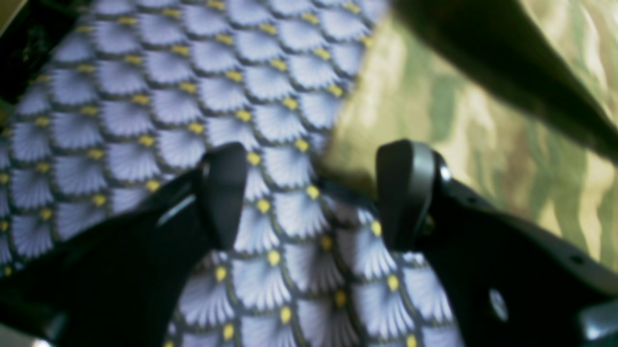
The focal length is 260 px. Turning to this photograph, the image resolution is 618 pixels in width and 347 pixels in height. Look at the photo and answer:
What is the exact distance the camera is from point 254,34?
17.0 centimetres

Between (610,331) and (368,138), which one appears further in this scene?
(368,138)

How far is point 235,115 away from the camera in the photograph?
0.507ft

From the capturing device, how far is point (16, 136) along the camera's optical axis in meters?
0.15

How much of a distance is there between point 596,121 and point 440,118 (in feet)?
0.29

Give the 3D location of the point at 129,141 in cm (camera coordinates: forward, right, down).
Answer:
(15.0, -10.6, -2.0)

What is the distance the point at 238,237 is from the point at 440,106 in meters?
0.13

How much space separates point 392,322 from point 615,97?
7.41 inches

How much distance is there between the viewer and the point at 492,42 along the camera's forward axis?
0.15m

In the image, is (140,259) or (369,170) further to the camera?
(369,170)

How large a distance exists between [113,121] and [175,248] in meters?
0.12

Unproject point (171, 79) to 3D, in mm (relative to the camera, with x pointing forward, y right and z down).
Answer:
(161, -88, -60)

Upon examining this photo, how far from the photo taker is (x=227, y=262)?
0.13 meters

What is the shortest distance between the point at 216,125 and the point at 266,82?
0.133ft

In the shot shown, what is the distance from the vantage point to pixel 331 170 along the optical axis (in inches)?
5.44

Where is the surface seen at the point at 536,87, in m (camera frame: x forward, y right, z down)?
(0.152, 0.130, -0.052)

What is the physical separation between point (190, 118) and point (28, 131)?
95 millimetres

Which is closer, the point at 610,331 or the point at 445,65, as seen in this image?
the point at 610,331

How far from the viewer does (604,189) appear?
0.14 m

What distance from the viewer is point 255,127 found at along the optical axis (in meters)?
0.15

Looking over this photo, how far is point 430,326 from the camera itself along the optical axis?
123 mm
